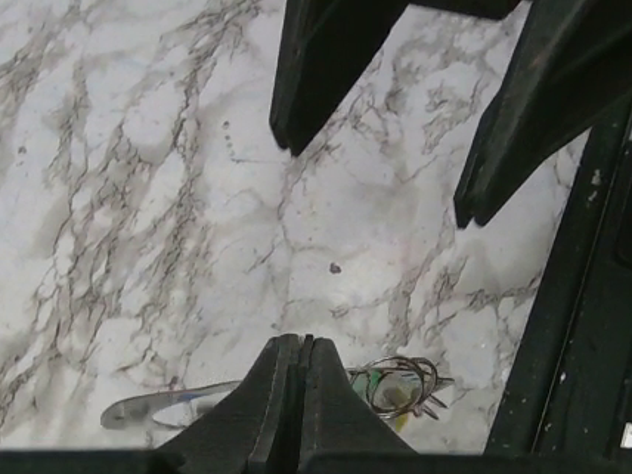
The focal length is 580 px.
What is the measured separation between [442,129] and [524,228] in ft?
0.345

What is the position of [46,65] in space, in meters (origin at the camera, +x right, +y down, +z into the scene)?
(-0.235, -0.149, 0.519)

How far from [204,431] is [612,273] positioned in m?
0.399

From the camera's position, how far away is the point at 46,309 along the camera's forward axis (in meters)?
0.417

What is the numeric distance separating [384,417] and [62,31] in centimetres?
43.8

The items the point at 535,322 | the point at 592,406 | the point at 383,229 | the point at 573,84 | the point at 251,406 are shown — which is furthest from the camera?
the point at 383,229

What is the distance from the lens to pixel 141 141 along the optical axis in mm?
479

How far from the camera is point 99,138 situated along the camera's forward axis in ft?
1.581

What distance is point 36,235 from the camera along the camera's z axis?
444 millimetres

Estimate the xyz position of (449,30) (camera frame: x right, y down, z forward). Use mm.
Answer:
(117, -180, 516)

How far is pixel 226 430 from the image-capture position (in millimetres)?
85

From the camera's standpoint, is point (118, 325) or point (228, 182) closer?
point (118, 325)

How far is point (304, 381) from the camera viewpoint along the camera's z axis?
0.109 metres

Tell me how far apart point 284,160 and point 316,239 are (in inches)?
2.95

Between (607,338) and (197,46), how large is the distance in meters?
0.408

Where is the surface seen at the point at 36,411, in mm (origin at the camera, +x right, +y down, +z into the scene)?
(-188, 117, 384)

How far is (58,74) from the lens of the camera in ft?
1.685

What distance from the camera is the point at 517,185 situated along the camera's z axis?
0.506 feet

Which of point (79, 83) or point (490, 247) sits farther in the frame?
point (79, 83)

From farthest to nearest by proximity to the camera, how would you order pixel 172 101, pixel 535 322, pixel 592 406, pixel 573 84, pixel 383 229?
pixel 172 101 > pixel 383 229 > pixel 535 322 > pixel 592 406 > pixel 573 84

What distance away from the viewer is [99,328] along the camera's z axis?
40.9 centimetres

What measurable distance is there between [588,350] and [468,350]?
83mm
